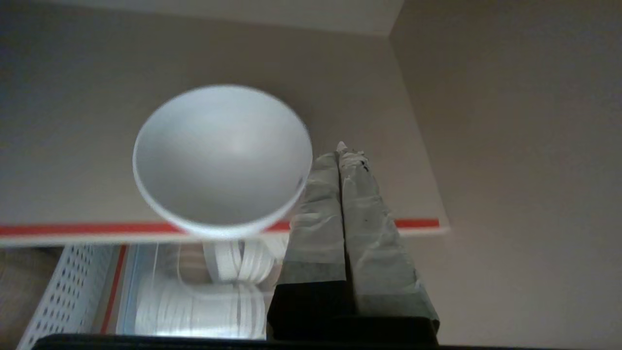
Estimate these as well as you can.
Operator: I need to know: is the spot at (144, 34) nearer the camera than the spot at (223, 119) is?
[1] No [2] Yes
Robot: [1] No
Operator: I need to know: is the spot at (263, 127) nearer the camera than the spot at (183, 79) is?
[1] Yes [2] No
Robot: [1] Yes
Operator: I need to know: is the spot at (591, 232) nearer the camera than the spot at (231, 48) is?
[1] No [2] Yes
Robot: [2] Yes
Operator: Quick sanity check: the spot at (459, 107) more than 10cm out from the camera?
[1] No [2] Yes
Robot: [2] Yes
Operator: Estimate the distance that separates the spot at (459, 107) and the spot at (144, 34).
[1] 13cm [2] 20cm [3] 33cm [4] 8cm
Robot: [3] 33cm
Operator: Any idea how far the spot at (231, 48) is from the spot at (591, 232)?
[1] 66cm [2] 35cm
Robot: [2] 35cm
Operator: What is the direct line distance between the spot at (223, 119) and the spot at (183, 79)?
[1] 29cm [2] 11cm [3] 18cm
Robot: [2] 11cm
